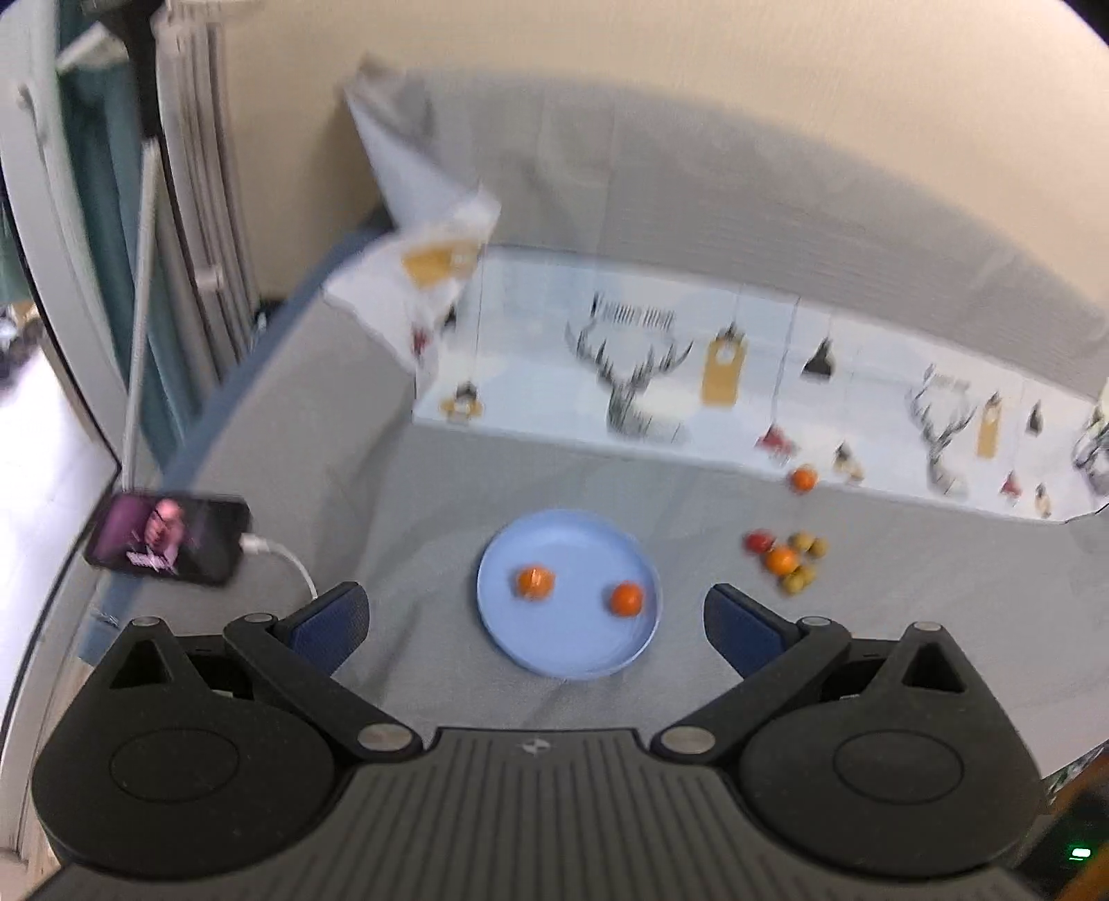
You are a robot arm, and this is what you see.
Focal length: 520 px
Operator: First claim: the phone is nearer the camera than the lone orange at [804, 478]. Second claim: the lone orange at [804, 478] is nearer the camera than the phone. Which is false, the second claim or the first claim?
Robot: the second claim
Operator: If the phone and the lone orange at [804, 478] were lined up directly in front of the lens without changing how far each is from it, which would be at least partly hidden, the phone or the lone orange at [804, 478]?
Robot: the lone orange
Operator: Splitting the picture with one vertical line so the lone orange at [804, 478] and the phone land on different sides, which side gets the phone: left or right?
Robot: left
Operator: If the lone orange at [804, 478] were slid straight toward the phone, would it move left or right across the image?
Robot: left
